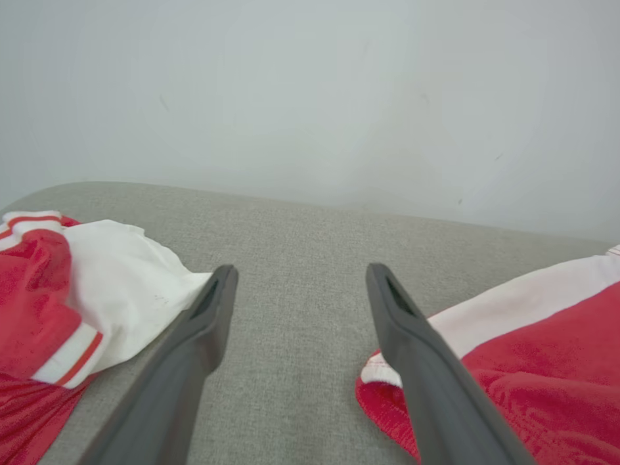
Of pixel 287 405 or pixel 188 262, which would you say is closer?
pixel 287 405

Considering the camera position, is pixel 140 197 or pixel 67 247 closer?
pixel 67 247

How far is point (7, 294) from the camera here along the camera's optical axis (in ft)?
0.485

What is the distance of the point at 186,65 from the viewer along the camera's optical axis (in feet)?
1.631

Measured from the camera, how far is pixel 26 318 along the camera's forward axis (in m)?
0.132

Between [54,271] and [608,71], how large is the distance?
701 millimetres

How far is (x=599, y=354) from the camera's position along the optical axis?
208 millimetres

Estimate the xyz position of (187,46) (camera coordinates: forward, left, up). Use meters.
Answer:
(0.481, 0.189, 0.287)

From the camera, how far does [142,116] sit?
0.551m

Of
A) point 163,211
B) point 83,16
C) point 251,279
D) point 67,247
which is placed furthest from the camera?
point 83,16

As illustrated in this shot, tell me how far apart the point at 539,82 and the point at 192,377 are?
2.025 ft

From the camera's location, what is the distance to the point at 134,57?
19.39 inches

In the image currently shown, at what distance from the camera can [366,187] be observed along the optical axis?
24.20 inches

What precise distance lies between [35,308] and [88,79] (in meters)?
0.545

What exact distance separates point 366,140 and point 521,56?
0.249 metres

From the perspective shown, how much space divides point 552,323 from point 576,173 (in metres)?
0.491

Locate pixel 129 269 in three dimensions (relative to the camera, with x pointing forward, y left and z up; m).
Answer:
(0.193, 0.111, -0.023)

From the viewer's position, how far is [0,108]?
553 millimetres

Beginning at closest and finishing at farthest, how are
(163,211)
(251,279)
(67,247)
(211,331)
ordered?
(211,331) < (67,247) < (251,279) < (163,211)

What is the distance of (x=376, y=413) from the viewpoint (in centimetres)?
16.5

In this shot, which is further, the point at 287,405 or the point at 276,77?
the point at 276,77

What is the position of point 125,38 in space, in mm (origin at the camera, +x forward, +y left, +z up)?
(476, 287, 303)

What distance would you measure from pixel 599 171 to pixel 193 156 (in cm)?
72.5
